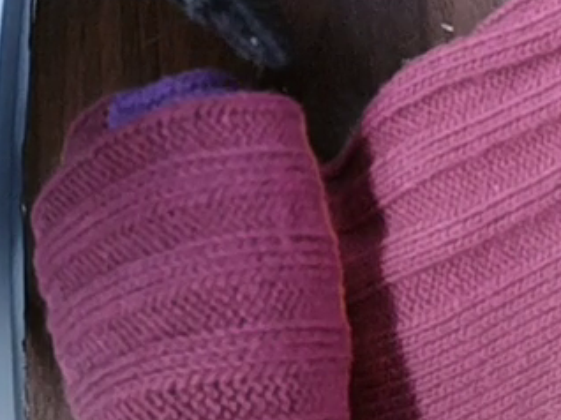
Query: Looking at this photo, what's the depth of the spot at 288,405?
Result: 2.7 in
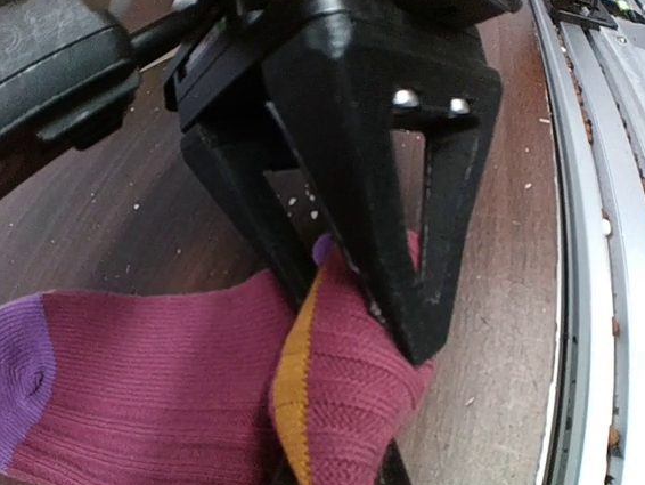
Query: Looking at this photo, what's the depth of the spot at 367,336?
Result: 3.3 in
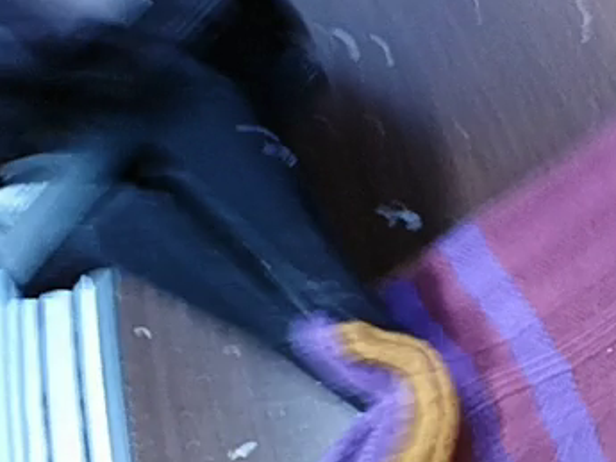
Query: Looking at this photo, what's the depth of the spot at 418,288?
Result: 6.2 in
